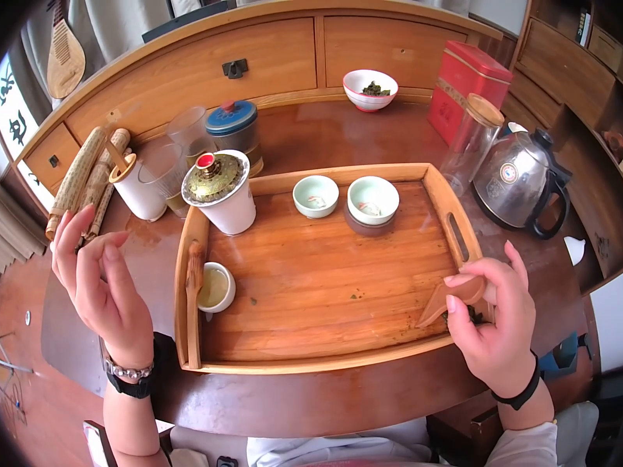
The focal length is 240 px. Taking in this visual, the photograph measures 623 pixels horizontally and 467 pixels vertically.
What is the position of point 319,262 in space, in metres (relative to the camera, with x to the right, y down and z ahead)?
(0.010, 0.035, 0.282)

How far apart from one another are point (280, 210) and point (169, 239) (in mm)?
184

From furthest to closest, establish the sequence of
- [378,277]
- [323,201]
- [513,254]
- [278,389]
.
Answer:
[323,201]
[378,277]
[278,389]
[513,254]

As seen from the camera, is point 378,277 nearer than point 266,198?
Yes

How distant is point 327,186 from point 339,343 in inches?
7.95

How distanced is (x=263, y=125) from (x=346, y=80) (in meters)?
0.20

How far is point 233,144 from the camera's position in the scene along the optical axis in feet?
1.04

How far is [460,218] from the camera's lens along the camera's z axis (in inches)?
10.25

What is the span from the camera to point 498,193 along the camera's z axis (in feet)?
0.89

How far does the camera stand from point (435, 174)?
0.30 m

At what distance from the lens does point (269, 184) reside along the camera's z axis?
0.33 metres

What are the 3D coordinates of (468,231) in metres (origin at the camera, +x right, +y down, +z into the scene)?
(0.191, -0.003, 0.246)

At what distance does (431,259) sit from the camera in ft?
0.90

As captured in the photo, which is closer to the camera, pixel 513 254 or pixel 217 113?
pixel 513 254

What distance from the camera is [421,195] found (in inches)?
12.90

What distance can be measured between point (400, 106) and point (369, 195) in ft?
1.11

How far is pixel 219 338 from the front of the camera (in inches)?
9.50

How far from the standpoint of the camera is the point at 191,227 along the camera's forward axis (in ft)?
0.92

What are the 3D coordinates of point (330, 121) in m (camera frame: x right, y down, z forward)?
(0.037, -0.226, 0.445)

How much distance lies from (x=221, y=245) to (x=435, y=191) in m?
0.31

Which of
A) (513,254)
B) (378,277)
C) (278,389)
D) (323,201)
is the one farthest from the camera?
(323,201)

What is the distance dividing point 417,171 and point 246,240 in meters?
0.27

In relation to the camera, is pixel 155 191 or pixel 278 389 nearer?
pixel 278 389
